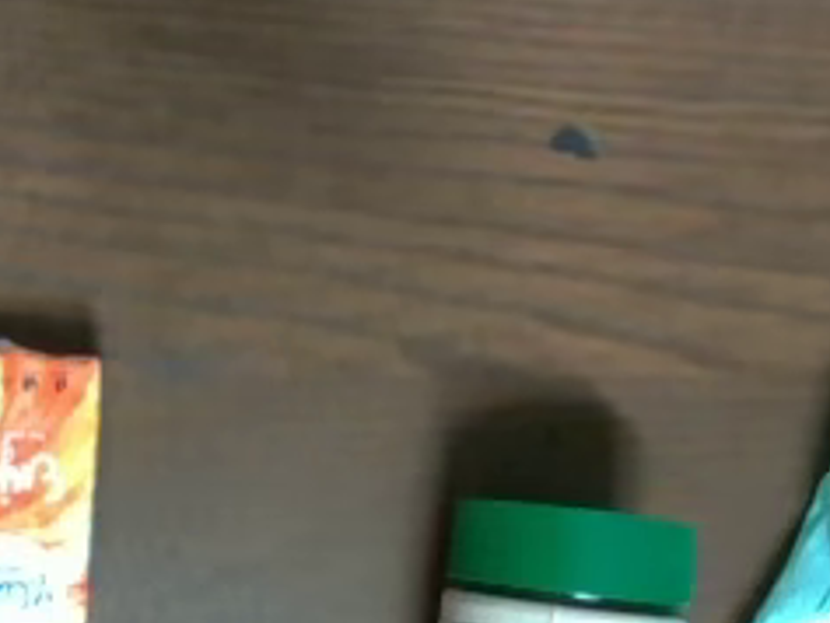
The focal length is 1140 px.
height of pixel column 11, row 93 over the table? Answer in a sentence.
Its height is 0.0 centimetres.
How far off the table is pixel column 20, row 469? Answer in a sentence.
It's 2.9 centimetres up.
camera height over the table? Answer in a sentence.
It's 33.5 centimetres up.
